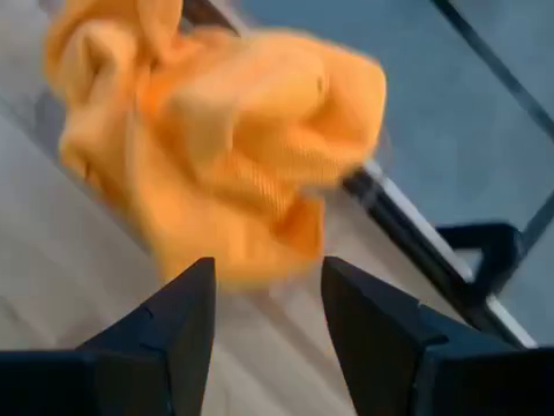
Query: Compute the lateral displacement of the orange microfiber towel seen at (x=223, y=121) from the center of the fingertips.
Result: Should be 2 cm to the left.
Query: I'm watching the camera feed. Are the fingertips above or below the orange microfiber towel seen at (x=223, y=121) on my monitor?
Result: The fingertips appear below the orange microfiber towel seen at (x=223, y=121) in the frame.
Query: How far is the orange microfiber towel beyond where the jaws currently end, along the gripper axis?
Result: About 11 cm.
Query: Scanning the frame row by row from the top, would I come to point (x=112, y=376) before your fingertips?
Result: No.
